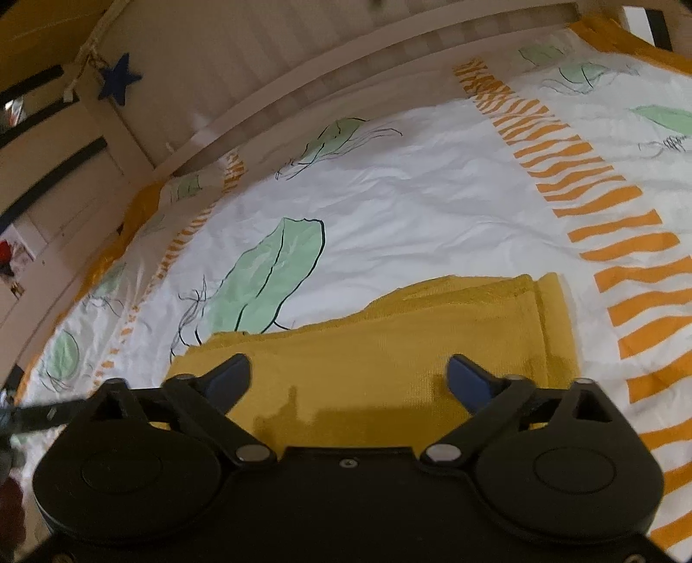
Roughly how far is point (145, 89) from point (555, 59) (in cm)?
138.4

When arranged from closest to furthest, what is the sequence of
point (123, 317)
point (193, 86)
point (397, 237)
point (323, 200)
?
point (397, 237), point (323, 200), point (123, 317), point (193, 86)

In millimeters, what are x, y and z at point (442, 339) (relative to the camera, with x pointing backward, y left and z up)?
(-203, -60, -36)

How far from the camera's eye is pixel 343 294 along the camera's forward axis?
296 mm

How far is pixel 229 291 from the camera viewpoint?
1.497 ft

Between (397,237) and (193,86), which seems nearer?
(397,237)

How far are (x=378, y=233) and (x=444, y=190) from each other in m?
0.091

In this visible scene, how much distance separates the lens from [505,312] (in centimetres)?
19.0

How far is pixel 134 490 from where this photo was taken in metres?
0.038

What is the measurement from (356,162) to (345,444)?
1.591 ft

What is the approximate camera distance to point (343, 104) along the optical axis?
852 mm

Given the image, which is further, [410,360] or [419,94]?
[419,94]

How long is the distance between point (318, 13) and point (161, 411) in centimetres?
108.0

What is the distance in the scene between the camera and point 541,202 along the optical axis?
9.86 inches

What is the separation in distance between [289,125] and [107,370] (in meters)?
0.856

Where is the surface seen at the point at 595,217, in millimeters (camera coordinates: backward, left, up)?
(-205, -202, 54)

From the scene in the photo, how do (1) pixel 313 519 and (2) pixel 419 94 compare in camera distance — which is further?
(2) pixel 419 94

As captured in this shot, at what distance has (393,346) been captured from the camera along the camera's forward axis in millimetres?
220

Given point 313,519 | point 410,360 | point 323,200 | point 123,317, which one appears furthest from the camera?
point 123,317

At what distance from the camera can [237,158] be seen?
1000mm

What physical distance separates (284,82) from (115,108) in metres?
0.814

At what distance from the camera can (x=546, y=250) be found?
0.685 feet

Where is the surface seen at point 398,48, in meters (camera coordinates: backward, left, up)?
(-0.772, -0.146, 0.705)
